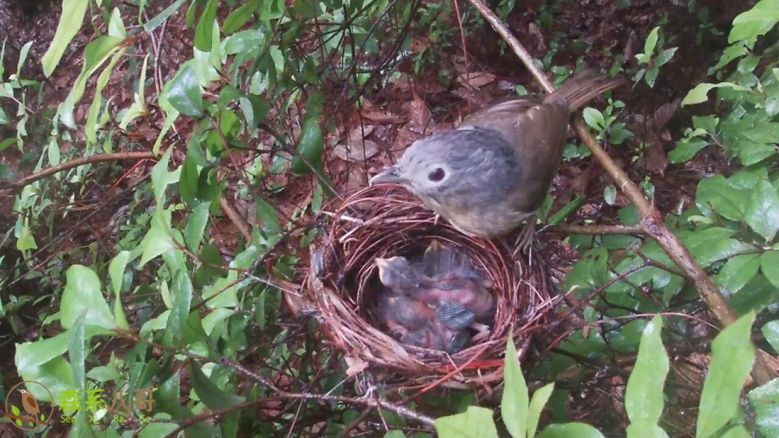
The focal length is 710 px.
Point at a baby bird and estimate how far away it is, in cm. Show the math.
Position in the image: (423, 291)
Opposite edges: (376, 258), (470, 323)
Apparent span = √((470 - 376)² + (323 - 258)²) = 114 px
Actual span ≈ 4.7 cm
Depth = focal length × actual span / apparent span = 710 × 4.7 / 114 = 29.3 cm
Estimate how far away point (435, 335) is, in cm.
29.1
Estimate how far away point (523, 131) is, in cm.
29.9
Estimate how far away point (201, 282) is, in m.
0.232
